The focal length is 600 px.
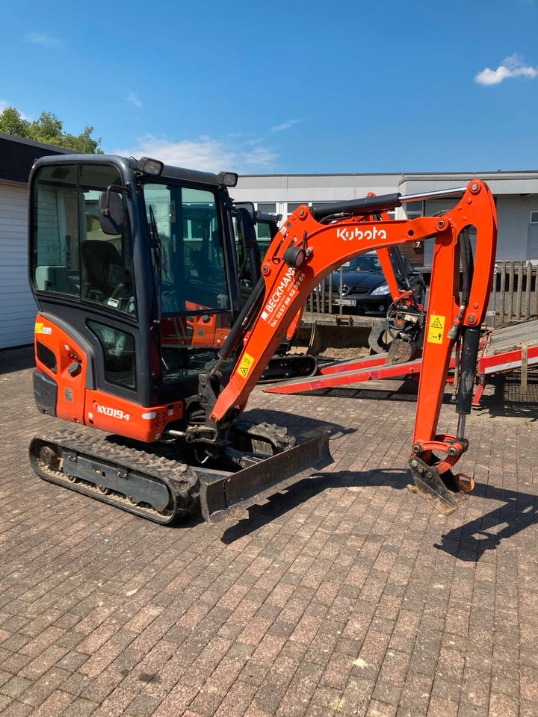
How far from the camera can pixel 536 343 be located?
7.40m

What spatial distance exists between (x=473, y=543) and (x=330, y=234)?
102 inches

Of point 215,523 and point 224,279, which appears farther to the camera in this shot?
point 224,279

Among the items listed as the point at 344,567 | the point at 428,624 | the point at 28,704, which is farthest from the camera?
the point at 344,567

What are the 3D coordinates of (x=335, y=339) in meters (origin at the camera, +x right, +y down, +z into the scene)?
(1.36, -0.39, 12.13)

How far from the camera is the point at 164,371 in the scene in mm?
5090

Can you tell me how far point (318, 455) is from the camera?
556cm

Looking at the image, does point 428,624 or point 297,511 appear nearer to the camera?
point 428,624

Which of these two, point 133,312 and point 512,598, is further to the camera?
point 133,312

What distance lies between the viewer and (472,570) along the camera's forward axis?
4156 mm

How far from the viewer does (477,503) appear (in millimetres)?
5234

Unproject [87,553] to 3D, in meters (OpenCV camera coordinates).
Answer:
(-1.34, 1.45, 4.42)

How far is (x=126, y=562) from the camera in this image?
4.30 metres

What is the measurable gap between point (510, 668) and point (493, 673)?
0.11 meters

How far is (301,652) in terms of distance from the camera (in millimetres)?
3326

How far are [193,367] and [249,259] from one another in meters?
5.65

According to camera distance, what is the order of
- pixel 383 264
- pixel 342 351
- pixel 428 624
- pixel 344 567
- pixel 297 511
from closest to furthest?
pixel 428 624
pixel 344 567
pixel 297 511
pixel 383 264
pixel 342 351

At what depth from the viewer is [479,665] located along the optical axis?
3217mm

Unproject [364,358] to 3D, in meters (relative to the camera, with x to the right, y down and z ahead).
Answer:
(1.52, 0.01, 9.52)

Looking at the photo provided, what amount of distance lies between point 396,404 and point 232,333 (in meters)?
4.36

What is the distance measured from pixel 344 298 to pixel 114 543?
9901 mm

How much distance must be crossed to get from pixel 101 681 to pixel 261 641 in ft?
2.91

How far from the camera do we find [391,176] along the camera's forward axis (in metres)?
31.0
